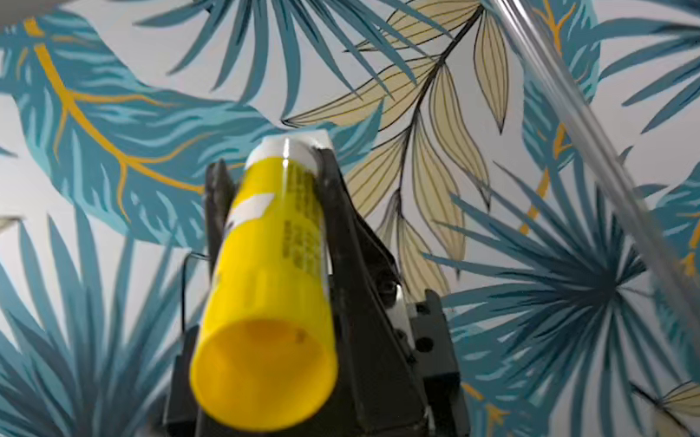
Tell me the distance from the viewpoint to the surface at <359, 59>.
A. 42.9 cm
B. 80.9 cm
B. 80.9 cm
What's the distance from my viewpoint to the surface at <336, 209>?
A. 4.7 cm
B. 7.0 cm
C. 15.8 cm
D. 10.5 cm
C. 15.8 cm
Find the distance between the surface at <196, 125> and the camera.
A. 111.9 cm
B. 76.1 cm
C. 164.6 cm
B. 76.1 cm
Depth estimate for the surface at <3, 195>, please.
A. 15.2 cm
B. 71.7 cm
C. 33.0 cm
B. 71.7 cm
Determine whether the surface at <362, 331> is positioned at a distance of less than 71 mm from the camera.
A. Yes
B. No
B. No
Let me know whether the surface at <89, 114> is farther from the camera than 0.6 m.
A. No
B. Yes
B. Yes
